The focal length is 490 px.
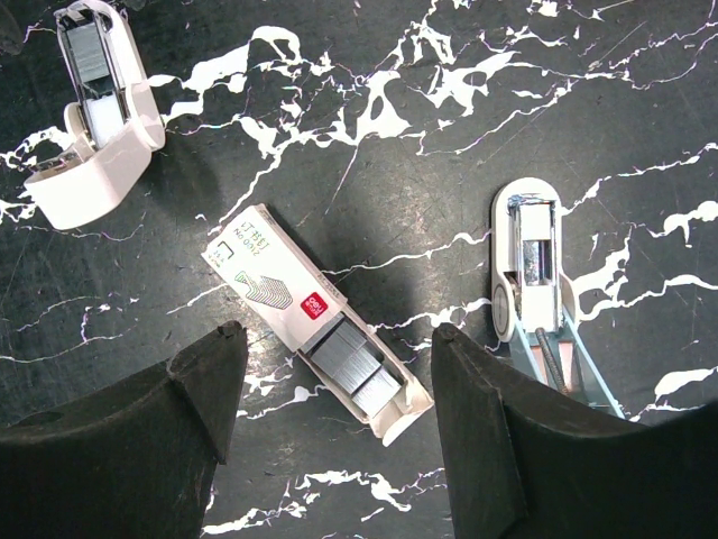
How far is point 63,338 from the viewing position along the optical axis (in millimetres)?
212

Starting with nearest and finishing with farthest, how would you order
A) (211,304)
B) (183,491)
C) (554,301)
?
(183,491) < (554,301) < (211,304)

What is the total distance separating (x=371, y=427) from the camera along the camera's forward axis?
20.7cm

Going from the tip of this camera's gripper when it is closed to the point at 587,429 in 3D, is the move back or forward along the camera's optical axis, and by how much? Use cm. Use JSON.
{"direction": "back", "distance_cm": 8.6}

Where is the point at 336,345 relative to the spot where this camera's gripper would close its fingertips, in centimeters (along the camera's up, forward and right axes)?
(-1.2, 4.8, -0.2)

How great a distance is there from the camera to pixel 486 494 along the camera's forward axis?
85 mm

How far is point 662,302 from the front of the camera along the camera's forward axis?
8.27 inches

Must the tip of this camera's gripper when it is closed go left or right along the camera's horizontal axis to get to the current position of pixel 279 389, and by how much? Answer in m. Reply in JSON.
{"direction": "left", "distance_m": 0.028}

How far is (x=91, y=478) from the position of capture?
63 mm

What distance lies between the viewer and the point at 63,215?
0.14 m

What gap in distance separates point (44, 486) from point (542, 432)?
59 mm

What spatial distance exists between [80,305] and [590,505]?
0.22 meters

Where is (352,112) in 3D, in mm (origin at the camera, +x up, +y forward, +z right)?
(66, 205, -3)

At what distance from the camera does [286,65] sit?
20.4 cm

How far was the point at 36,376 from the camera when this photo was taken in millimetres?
213

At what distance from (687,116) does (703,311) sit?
84 millimetres

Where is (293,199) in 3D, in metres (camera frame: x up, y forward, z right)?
(0.030, 0.208, -0.028)

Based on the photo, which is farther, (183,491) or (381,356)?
(381,356)

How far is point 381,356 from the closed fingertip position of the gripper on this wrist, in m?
0.06

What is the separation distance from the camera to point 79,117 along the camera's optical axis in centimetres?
19.3

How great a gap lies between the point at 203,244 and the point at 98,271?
0.05 m

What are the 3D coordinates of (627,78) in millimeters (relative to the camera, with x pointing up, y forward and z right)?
(81, 203, 113)

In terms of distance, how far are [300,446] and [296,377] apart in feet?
0.10

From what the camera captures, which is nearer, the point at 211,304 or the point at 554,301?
the point at 554,301

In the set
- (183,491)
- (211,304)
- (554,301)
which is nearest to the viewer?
(183,491)

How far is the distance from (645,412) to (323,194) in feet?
0.56
